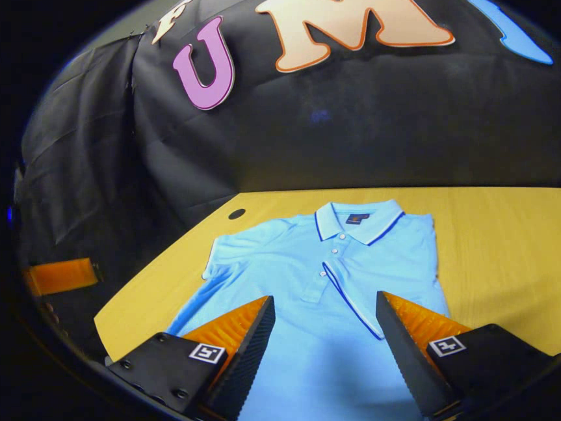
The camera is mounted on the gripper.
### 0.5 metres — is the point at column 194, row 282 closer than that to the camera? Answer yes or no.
Yes.

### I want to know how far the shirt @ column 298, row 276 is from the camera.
0.276 metres.

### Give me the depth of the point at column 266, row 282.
0.289 metres.

